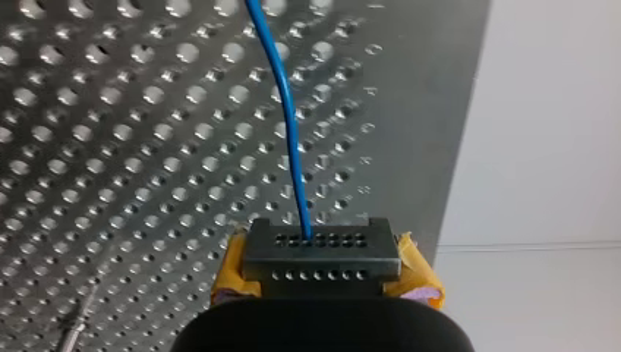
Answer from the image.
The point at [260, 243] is 110mm above the tabletop.
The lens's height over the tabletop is 195mm.
